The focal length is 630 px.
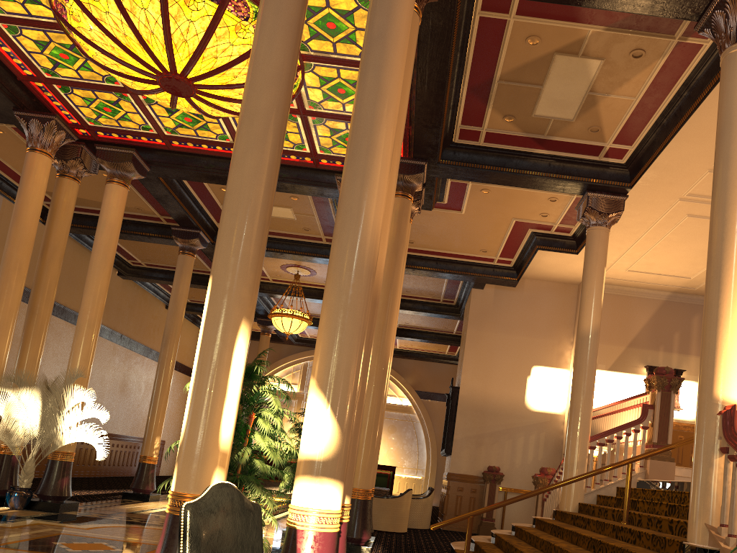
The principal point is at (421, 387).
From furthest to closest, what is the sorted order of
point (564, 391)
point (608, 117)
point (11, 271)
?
point (564, 391) → point (11, 271) → point (608, 117)

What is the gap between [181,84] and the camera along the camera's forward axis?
25.1 ft

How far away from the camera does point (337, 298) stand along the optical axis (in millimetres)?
4380

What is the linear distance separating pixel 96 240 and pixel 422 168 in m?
5.40

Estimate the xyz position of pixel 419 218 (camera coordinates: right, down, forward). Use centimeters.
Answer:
(0, -336, 1241)

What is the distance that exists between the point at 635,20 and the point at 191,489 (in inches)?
251

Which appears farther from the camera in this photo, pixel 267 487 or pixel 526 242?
pixel 267 487

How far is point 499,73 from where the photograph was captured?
7.71 meters

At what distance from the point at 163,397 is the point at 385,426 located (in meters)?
13.5

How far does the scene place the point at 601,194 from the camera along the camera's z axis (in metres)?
9.79

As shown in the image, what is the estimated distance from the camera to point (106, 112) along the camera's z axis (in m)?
9.75

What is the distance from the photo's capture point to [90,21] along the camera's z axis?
23.2ft

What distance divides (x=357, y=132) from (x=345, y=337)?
1.53 metres

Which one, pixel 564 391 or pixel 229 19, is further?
pixel 564 391

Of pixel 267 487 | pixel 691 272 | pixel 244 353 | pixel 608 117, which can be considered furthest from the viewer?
pixel 267 487

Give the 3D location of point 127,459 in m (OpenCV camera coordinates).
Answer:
(-9.54, 2.37, 20.66)

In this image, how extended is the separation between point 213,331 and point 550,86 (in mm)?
5764

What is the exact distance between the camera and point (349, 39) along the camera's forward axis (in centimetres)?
740

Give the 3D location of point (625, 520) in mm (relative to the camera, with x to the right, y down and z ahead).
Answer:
(2399, 1524, 7177)

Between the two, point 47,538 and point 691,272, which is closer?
point 47,538

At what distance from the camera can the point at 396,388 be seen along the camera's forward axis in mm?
26343

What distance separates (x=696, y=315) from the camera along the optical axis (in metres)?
15.3

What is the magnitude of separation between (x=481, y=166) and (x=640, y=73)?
2730mm
